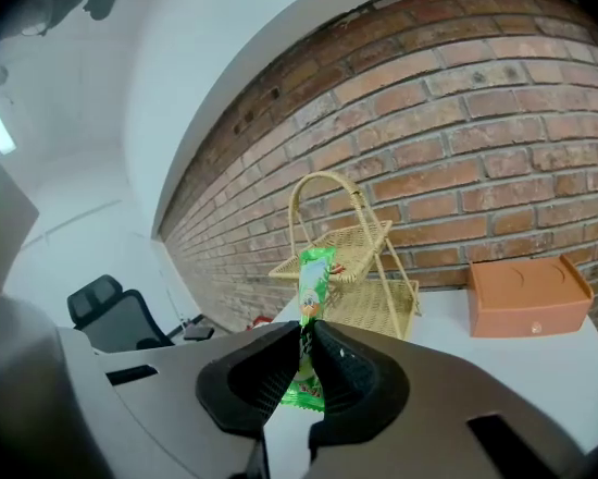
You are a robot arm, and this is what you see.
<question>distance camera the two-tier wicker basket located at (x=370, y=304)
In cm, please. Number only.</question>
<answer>37.1</answer>
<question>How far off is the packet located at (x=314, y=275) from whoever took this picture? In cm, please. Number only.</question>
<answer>11.8</answer>
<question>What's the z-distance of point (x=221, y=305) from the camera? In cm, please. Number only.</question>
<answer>134.9</answer>
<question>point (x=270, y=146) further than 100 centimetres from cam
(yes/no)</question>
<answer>No.</answer>
